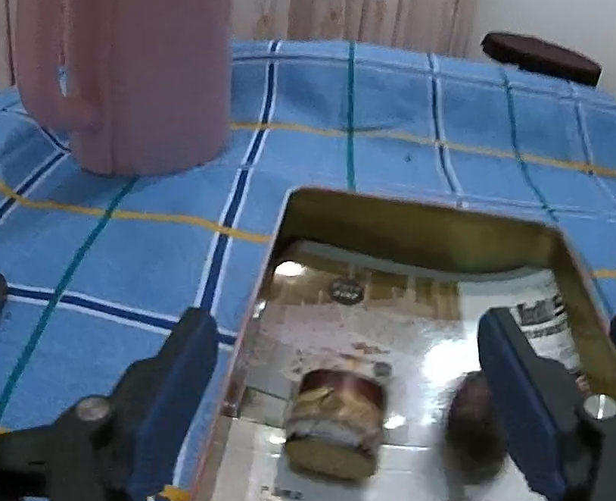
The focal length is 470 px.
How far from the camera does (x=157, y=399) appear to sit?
0.275ft

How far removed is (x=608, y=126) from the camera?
38.5 centimetres

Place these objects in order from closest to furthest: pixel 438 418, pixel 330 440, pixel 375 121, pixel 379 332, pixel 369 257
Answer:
pixel 330 440 → pixel 438 418 → pixel 379 332 → pixel 369 257 → pixel 375 121

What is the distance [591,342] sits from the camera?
0.176 meters

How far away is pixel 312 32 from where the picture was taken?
1313mm

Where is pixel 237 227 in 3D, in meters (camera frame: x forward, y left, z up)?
(0.273, 0.042, 0.013)

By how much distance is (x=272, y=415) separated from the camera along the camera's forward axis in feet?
0.579

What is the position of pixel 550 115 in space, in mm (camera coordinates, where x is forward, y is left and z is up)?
(391, -235, 127)

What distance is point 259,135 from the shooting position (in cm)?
37.7

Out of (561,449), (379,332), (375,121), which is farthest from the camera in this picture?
(375,121)

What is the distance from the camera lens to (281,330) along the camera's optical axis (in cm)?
21.4

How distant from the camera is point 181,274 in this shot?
23.6 cm

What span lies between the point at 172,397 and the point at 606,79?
266.9 cm

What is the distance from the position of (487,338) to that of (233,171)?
0.250 m

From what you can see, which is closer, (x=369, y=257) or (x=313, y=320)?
(x=313, y=320)

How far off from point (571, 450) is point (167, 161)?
1.006 feet

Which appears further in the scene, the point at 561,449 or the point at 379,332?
the point at 379,332

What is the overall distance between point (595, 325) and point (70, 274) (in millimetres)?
257

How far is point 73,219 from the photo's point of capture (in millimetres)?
261

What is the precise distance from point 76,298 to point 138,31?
0.169 meters

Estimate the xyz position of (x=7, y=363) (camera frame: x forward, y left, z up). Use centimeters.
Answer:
(17.5, 13.7, -5.5)

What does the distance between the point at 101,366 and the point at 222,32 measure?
242 millimetres

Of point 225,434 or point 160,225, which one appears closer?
point 225,434
